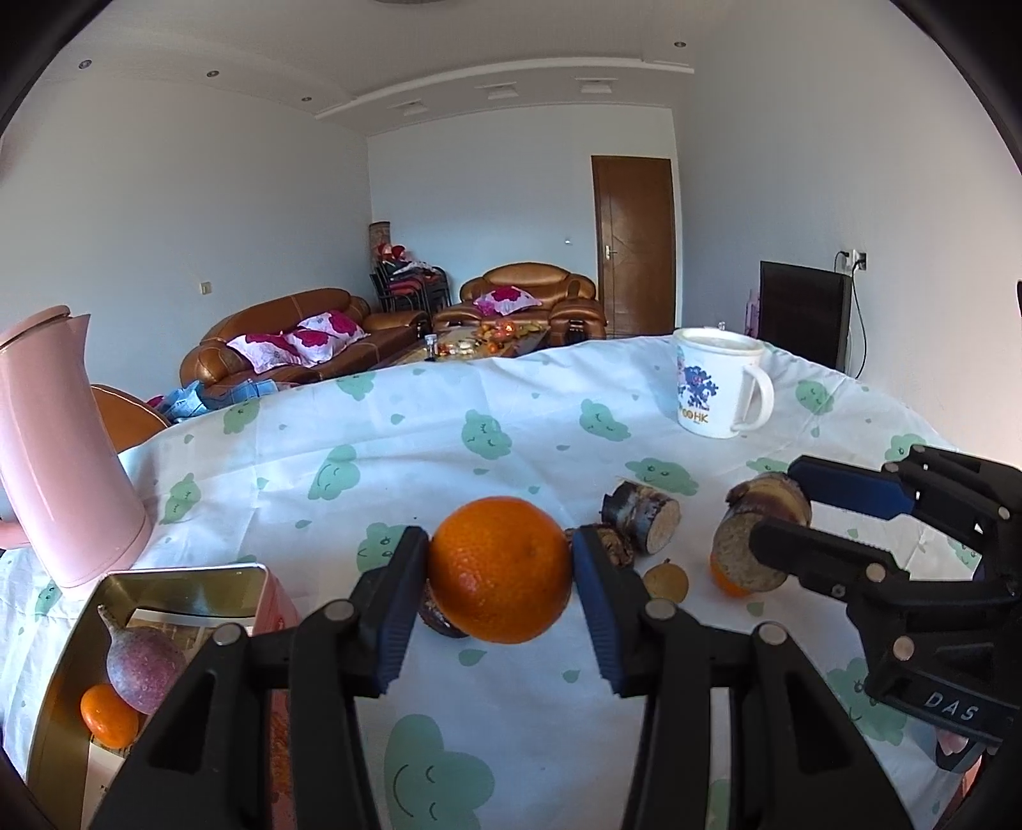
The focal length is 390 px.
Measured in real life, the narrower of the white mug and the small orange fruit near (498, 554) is the small orange fruit.
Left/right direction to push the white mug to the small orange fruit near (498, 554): left.
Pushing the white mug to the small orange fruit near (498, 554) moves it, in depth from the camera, closer
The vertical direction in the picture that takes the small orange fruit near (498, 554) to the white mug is up.
